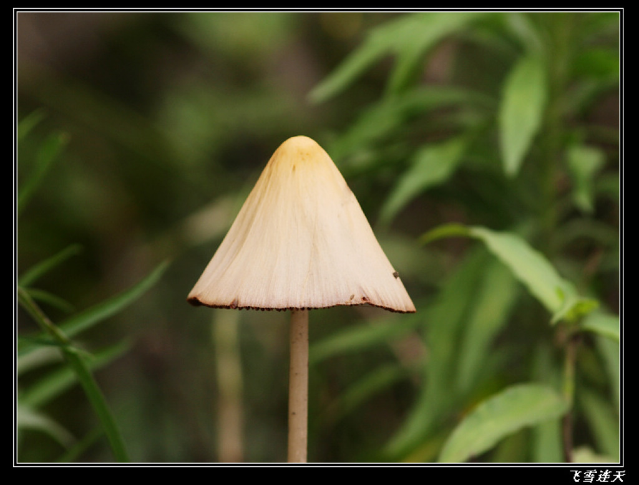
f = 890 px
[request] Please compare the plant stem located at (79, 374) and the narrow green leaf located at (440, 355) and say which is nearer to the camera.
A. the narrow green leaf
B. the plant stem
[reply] B
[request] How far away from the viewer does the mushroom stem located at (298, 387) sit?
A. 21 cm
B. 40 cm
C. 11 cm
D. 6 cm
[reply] C
